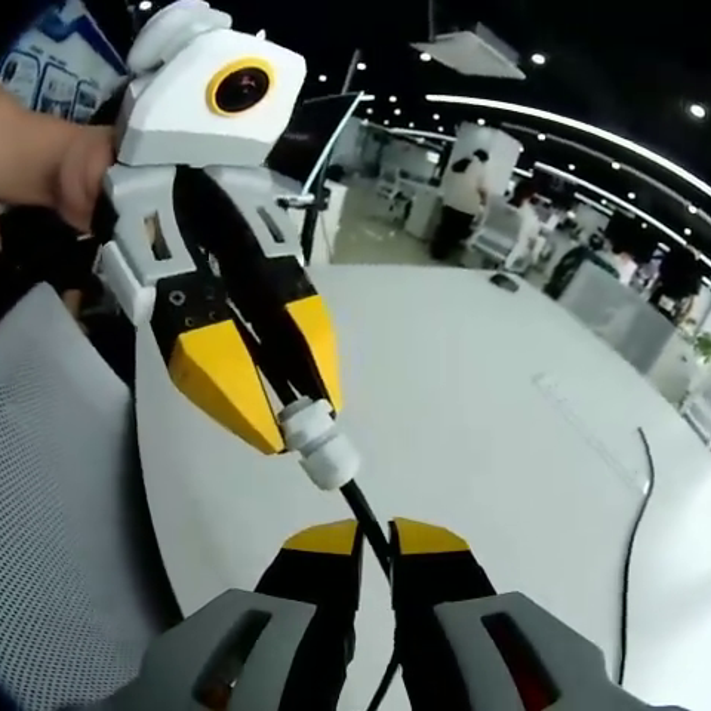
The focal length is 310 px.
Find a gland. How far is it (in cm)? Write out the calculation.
Pixel: (311, 437)
Endpoints: (295, 403), (344, 486)
Apparent size = √((344 − 295)² + (486 − 403)²) = 96 px
Physical size ≈ 3.3 cm
Depth = focal length × physical size / apparent size = 310 × 3.3 / 96 = 10.7 cm
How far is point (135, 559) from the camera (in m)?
0.16
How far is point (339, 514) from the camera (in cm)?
24.9
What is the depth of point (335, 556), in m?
0.08
